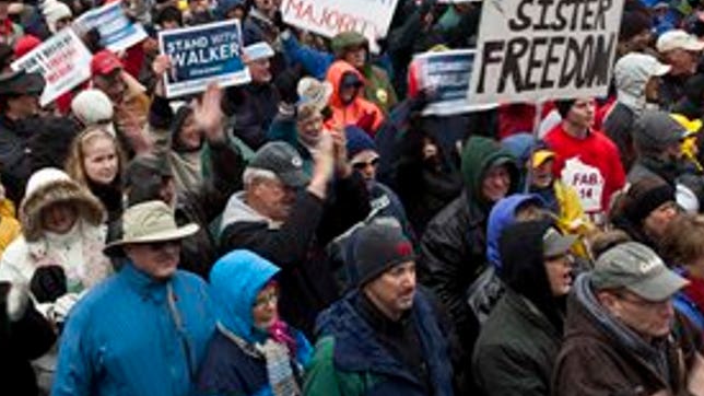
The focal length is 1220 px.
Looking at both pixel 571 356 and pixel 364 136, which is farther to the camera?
pixel 364 136

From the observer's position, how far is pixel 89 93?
274 inches

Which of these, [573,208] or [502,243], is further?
[573,208]

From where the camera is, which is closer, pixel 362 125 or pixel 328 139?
pixel 328 139

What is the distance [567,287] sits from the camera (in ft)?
14.7

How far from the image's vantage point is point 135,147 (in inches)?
281

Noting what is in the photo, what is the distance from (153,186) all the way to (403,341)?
1749 millimetres

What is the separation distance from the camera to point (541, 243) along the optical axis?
14.5ft

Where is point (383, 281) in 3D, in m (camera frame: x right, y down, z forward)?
(0.10, 0.28, 4.12)

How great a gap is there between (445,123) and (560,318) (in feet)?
9.42

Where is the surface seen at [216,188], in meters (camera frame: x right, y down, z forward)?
(-0.69, -0.05, 6.23)

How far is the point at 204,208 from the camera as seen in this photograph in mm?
6154

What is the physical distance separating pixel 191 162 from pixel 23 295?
2089 mm

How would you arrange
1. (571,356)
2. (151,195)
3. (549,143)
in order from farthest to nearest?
(549,143)
(151,195)
(571,356)

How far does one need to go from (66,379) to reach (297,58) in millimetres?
5895

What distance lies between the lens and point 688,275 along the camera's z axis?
15.9 feet

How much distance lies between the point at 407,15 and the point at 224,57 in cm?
390

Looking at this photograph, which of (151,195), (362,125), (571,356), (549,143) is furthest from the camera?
(362,125)

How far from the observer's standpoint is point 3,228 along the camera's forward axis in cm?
549

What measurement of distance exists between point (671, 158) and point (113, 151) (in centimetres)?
287

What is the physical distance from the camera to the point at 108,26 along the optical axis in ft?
30.5

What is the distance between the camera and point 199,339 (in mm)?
4345

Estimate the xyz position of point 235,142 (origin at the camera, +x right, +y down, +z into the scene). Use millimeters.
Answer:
(-647, -306, 6744)
